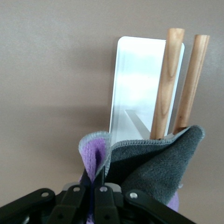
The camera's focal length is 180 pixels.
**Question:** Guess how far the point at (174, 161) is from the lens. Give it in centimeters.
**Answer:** 17.3 cm

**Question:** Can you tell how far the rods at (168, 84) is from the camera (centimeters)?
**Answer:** 17.8 cm

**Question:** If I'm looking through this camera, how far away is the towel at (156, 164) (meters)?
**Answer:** 0.167 m

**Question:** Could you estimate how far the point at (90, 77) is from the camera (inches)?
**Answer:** 11.7 in

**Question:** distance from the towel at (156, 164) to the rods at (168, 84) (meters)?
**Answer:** 0.077 m

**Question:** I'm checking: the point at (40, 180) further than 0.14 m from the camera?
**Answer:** yep

